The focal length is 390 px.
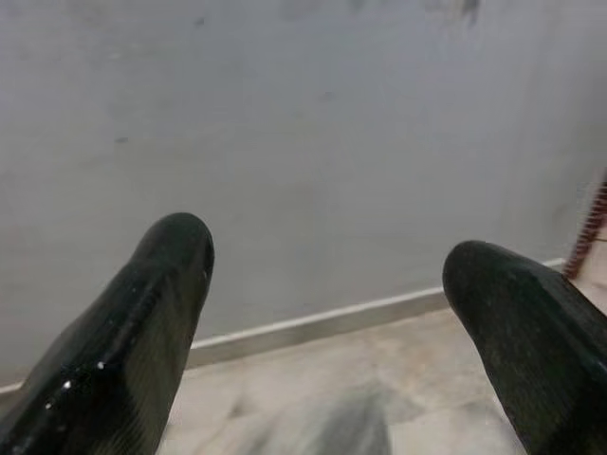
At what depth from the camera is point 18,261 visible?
2.704 ft

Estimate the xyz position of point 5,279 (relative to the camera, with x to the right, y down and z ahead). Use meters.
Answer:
(-0.657, 0.112, 0.835)

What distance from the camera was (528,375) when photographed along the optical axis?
0.229 feet

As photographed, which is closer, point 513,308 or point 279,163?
point 513,308

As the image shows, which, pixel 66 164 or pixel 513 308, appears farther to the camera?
pixel 66 164

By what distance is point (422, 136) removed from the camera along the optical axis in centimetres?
88.6

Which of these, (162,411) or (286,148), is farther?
(286,148)

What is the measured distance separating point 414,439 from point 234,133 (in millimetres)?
804

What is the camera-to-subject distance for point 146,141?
0.79 m

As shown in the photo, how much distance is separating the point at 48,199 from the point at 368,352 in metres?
0.88

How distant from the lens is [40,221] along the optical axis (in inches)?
31.67

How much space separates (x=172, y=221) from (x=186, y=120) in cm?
74.7

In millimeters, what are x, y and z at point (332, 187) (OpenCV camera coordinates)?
(58, -93, 897)

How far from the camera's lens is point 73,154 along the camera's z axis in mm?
775

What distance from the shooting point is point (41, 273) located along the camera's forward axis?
848 mm

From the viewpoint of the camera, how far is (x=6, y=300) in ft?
2.81

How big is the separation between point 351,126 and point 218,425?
0.78 meters

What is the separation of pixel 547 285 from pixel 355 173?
2.742 ft

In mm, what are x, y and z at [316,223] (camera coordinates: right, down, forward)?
(22, -10, 937)

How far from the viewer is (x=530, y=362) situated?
6.9cm

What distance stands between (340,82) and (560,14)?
19.60 inches
